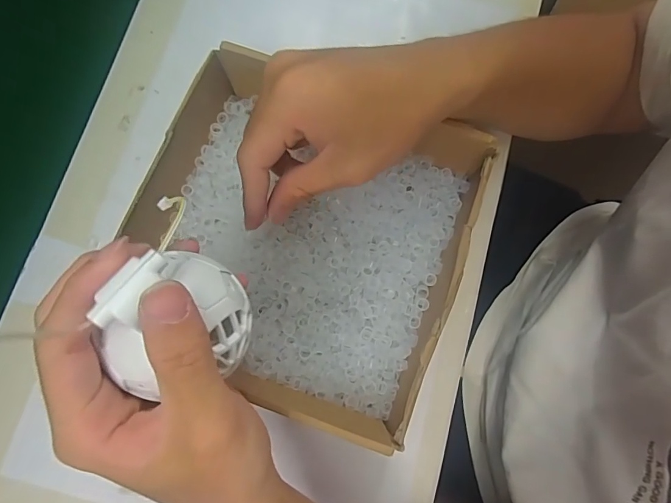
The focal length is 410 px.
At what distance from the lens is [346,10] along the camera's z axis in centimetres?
37.1

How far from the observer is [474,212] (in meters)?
0.266

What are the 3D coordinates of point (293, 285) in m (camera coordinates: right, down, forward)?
(-0.029, 0.024, 0.291)

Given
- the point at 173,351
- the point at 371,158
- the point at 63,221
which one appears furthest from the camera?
the point at 63,221

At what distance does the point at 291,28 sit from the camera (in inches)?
15.03

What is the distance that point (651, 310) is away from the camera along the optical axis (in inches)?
10.37

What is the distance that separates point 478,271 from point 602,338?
106mm

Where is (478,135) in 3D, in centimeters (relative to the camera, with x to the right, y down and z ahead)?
(9.3, -7.5, 26.7)

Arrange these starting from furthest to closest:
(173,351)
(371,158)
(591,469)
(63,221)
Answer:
(63,221)
(591,469)
(371,158)
(173,351)

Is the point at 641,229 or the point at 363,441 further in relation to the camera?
the point at 641,229

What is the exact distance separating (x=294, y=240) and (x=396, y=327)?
96 millimetres

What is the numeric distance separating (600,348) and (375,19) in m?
0.334

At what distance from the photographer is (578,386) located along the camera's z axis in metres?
0.319

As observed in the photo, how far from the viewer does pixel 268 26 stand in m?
0.381

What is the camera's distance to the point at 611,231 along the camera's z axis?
1.107 ft

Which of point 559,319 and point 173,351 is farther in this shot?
point 559,319

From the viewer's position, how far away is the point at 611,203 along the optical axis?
455 mm

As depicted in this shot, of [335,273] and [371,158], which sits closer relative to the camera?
[371,158]

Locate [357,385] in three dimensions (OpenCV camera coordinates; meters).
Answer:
(0.015, 0.090, 0.280)

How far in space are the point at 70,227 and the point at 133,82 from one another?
5.08 inches

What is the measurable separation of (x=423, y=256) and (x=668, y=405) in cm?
16.7

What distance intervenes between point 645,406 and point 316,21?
1.285 feet

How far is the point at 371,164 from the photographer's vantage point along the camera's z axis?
0.225 m
